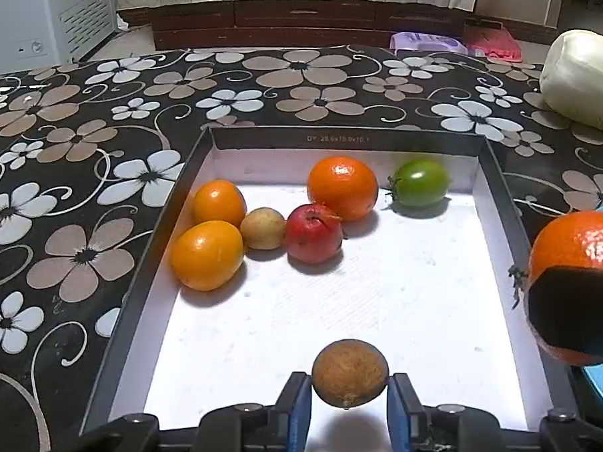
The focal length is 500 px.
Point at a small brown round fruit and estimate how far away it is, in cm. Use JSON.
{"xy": [349, 371], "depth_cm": 14.9}
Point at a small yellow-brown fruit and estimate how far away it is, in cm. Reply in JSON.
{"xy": [263, 228], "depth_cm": 25.6}
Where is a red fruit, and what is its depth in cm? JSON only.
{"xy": [313, 233], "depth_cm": 24.7}
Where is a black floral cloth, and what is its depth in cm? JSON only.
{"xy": [18, 198], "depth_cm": 30.4}
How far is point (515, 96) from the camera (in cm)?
44.8
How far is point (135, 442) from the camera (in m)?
0.08
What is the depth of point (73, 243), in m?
0.27
